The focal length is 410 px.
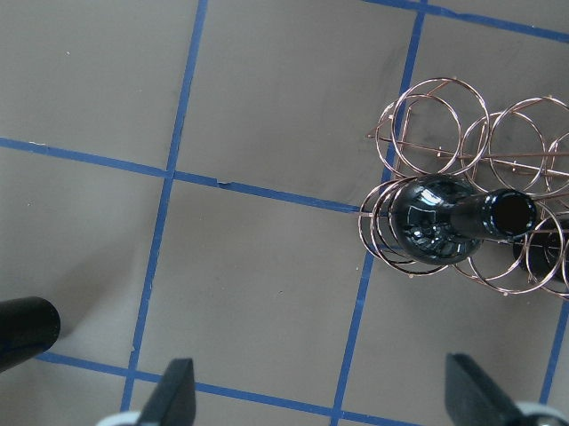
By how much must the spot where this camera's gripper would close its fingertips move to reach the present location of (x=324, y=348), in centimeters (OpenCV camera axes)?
(2.9, 10.2, 32.0)

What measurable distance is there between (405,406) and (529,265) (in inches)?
8.44

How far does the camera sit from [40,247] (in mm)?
474

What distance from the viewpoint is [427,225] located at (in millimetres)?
297

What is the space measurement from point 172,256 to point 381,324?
0.840 feet

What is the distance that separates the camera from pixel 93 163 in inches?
18.50

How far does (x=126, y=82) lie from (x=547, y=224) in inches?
18.74

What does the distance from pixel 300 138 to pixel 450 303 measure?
0.848 ft

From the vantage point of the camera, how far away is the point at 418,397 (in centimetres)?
48.3

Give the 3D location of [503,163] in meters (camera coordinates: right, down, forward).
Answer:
(0.245, -0.053, 0.470)

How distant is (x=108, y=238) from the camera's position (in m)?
0.474

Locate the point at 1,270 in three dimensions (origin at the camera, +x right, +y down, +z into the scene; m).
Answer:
(-0.336, 0.070, 0.476)

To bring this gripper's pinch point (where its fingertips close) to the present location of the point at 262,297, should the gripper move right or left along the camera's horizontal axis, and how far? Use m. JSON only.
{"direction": "left", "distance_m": 0.042}

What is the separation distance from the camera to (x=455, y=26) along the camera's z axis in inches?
18.24

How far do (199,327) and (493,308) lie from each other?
344 mm

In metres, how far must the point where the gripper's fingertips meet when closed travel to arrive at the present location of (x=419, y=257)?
0.181

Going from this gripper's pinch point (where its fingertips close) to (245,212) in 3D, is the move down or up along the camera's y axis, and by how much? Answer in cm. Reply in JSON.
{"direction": "up", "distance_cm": 5.7}

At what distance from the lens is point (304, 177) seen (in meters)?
0.471

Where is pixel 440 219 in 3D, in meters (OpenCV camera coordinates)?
(0.105, 0.007, 0.287)

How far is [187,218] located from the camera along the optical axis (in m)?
0.473

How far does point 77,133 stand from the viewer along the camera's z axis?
0.468 meters

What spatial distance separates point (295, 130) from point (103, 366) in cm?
35.6
